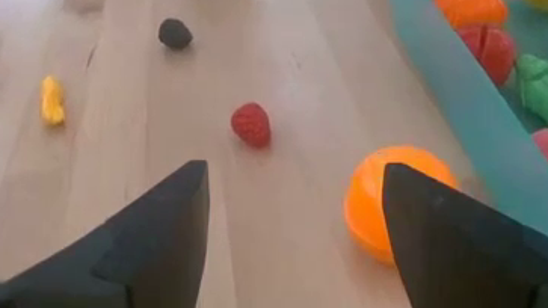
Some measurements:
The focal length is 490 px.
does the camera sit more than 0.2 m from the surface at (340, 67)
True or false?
true
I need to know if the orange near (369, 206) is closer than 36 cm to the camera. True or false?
true
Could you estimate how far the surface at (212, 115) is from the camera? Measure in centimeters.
33.6 cm
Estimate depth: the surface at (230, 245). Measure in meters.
0.263 m
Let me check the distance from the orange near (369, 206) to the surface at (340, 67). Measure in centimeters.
15.3 cm
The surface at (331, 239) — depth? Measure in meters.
0.259 m
